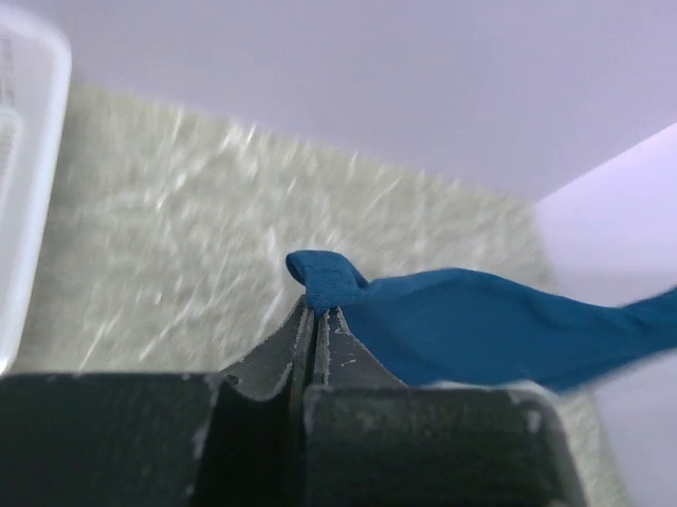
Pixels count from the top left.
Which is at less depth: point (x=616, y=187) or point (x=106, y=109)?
Pretty sure it's point (x=106, y=109).

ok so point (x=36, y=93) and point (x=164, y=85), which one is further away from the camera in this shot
That's point (x=164, y=85).

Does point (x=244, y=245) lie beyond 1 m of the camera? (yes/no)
No.

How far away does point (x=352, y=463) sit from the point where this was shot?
0.029 m or so.

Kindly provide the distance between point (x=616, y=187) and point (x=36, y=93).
About 0.946 m apart.

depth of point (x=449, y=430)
It's 0.031 m away.

